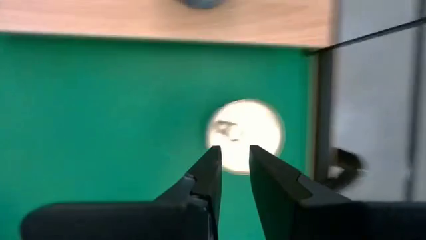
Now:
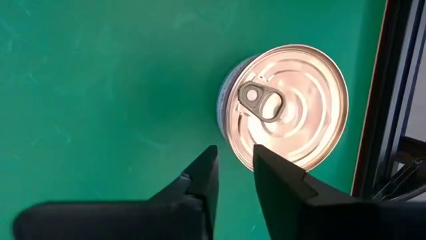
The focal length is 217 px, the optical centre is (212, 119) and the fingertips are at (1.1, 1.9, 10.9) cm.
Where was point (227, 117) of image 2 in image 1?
[209, 138]
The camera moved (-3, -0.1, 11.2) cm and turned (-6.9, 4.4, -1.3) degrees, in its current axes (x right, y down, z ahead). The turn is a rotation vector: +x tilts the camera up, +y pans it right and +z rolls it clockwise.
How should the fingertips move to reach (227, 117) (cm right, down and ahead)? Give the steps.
In image 1: (209, 138)
Lens distortion: small
Without the rotation = (209, 138) rotated by (6.9, -4.4, 1.3) degrees = (192, 112)
Shift in x = 192 − 227 = -35 px
Pixels from centre = 192 − 212 = -20 px
Depth = (focal length × move right − pixels from centre × move ahead) ÷ shift = (217 × (-3) − (-20) × 11.2) ÷ (-35) = (-651 − (-224)) ÷ (-35) = -427 ÷ (-35) = 12.2 cm
Right of the camera = (x − centre x) × depth ÷ focal length = (227 − 212) × 12.2 ÷ 217 = 0.8 cm
Down from the camera = (y − centre y) × depth ÷ focal length = (117 − 119) × 12.2 ÷ 217 = -0.1 cm
From the fingertips = (right, down, depth) − fingertips = (0.8, -0.1, 12.2) − (1.1, 1.9, 10.9) = (-0.3, -2.0, 1.3) cm
Between the fingers? no
